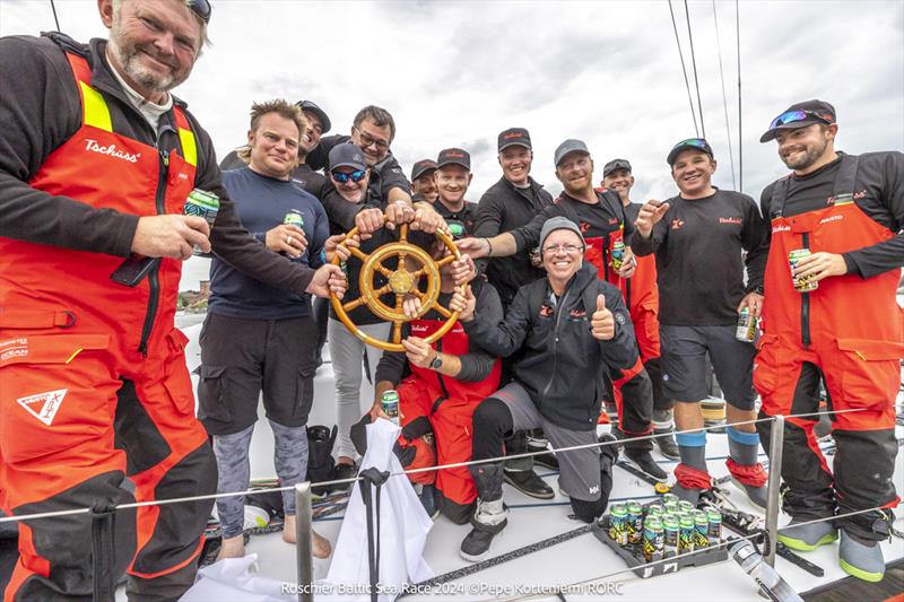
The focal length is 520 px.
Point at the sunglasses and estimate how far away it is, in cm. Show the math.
Position in the image: (797, 118)
Opposite edges: (772, 120), (829, 118)
Size in the image = √((829 - 772)² + (120 - 118)²) = 57 px
Actual size ≈ 17.5 cm
Depth = focal length × actual size / size in the image = 520 × 17.5 / 57 = 159.6 cm
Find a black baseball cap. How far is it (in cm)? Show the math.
Position in the image: (800, 118)
Opposite edges: (759, 137), (833, 106)
Size in the image = √((833 - 759)² + (137 - 106)²) = 80 px
Actual size ≈ 23.9 cm
Depth = focal length × actual size / size in the image = 520 × 23.9 / 80 = 155.3 cm
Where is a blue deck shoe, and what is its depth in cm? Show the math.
Position in the image: (808, 535)
Opposite edges: (779, 538), (837, 533)
Size in the image = √((837 - 779)² + (538 - 533)²) = 58 px
Actual size ≈ 17.5 cm
Depth = focal length × actual size / size in the image = 520 × 17.5 / 58 = 156.9 cm
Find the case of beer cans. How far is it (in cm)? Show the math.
Position in the image: (650, 542)
Opposite edges: (592, 524), (727, 559)
Size in the image = √((727 - 592)² + (559 - 524)²) = 139 px
Actual size ≈ 38.3 cm
Depth = focal length × actual size / size in the image = 520 × 38.3 / 139 = 143.3 cm
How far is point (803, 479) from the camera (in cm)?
160.6
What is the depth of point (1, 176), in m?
0.870
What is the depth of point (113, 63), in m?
1.020
